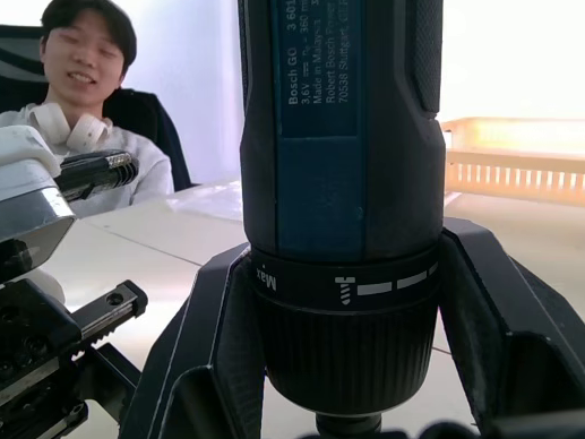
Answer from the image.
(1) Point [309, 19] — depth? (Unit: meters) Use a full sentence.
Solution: Point [309, 19] lies at roughly 0.065 m from the camera.
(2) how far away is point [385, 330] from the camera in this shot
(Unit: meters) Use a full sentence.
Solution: The camera sees point [385, 330] at a depth of 0.077 m.
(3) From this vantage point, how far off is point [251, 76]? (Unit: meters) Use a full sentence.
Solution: The estimated depth of point [251, 76] from the camera is 0.072 m.
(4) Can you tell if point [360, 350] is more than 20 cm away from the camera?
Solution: no
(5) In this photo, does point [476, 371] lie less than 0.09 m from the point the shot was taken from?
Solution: yes
